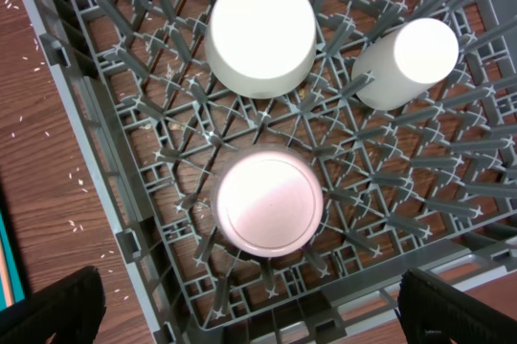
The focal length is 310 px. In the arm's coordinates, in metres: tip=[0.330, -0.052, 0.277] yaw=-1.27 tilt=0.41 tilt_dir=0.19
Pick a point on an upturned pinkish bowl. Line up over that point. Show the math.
Upturned pinkish bowl: at (270, 203)
Spot straight below the gripper: (241, 204)
Gap right in the picture: about 0.027 m
Gap up in the picture: about 0.001 m
Picture right, in the arm's axes = (cos(yaw), sin(yaw)) = (cos(-1.27), sin(-1.27)) = (0.296, -0.955)
Picture up, in the arm's axes = (-sin(yaw), cos(yaw)) = (0.955, 0.296)
Move = gap right * picture right + gap up * picture up = 0.027 * (0.296, -0.955) + 0.001 * (0.955, 0.296) = (0.009, -0.025) m
Goal = tip + move = (0.330, -0.052) + (0.009, -0.025) = (0.339, -0.077) m
Distance to move = sqrt(0.009^2 + (-0.025)^2) = 0.027 m
Lined up before moving (within 0.02 m)? 0.027 >= 0.02, so no
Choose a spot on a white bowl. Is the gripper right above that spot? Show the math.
White bowl: at (262, 43)
Spot straight below the gripper: (241, 204)
Gap right in the picture: about 0.019 m
Gap up in the picture: about 0.146 m
Picture right, in the arm's axes = (cos(yaw), sin(yaw)) = (cos(-1.27), sin(-1.27)) = (0.296, -0.955)
Picture up, in the arm's axes = (-sin(yaw), cos(yaw)) = (0.955, 0.296)
Move = gap right * picture right + gap up * picture up = 0.019 * (0.296, -0.955) + 0.146 * (0.955, 0.296) = (0.145, 0.025) m
Goal = tip + move = (0.330, -0.052) + (0.145, 0.025) = (0.475, -0.027) m
Distance to move = sqrt(0.145^2 + 0.025^2) = 0.147 m
Lined up (within 0.02 m)? 0.147 >= 0.02, so no
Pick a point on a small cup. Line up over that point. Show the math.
Small cup: at (406, 58)
Spot straight below the gripper: (241, 204)
Gap right in the picture: about 0.139 m
Gap up in the picture: about 0.127 m
Picture right, in the arm's axes = (cos(yaw), sin(yaw)) = (cos(-1.27), sin(-1.27)) = (0.296, -0.955)
Picture up, in the arm's axes = (-sin(yaw), cos(yaw)) = (0.955, 0.296)
Move = gap right * picture right + gap up * picture up = 0.139 * (0.296, -0.955) + 0.127 * (0.955, 0.296) = (0.162, -0.095) m
Goal = tip + move = (0.330, -0.052) + (0.162, -0.095) = (0.492, -0.147) m
Distance to move = sqrt(0.162^2 + (-0.095)^2) = 0.188 m
Lined up before moving (within 0.02 m)? 0.188 >= 0.02, so no
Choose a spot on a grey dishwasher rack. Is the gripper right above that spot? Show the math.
Grey dishwasher rack: at (138, 258)
Spot straight below the gripper: (241, 204)
Gap right in the picture: about -0.094 m
Gap up in the picture: about -0.051 m
Picture right, in the arm's axes = (cos(yaw), sin(yaw)) = (cos(-1.27), sin(-1.27)) = (0.296, -0.955)
Picture up, in the arm's axes = (-sin(yaw), cos(yaw)) = (0.955, 0.296)
Move = gap right * picture right + gap up * picture up = -0.094 * (0.296, -0.955) + (-0.051) * (0.955, 0.296) = (-0.077, 0.075) m
Goal = tip + move = (0.330, -0.052) + (-0.077, 0.075) = (0.253, 0.023) m
Distance to move = sqrt((-0.077)^2 + 0.075^2) = 0.107 m
Lined up (within 0.02 m)? 0.107 >= 0.02, so no
